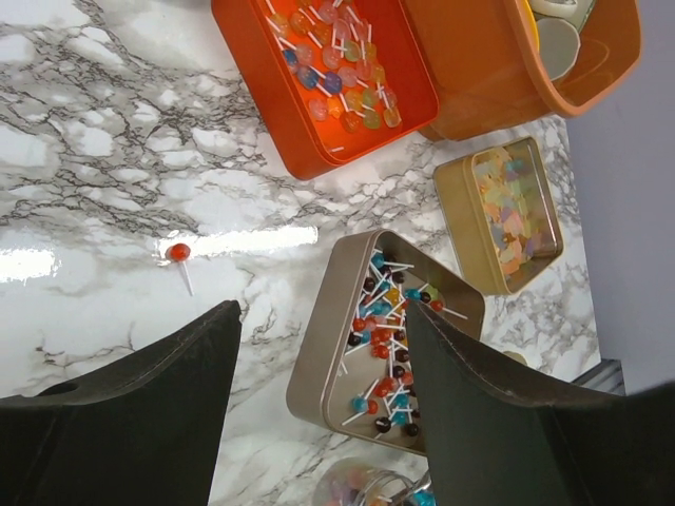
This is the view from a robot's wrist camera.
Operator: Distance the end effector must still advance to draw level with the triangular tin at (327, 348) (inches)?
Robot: 3.3 inches.
